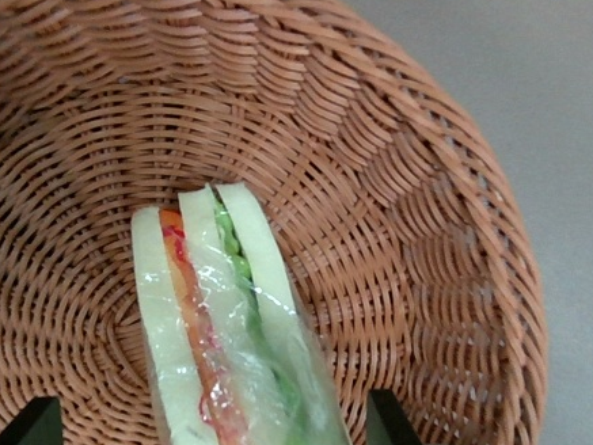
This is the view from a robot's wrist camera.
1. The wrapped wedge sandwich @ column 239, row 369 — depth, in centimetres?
Approx. 15.7 centimetres.
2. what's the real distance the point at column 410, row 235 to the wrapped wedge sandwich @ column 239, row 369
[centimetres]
Approx. 9.7 centimetres.
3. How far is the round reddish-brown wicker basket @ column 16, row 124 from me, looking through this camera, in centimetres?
Approx. 21.4 centimetres.
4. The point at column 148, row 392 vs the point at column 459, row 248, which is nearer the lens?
The point at column 459, row 248.
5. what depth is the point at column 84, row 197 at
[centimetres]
Approx. 21.9 centimetres.
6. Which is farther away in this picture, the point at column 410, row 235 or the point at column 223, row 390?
The point at column 410, row 235.
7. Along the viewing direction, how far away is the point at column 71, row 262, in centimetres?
Approx. 22.2 centimetres.
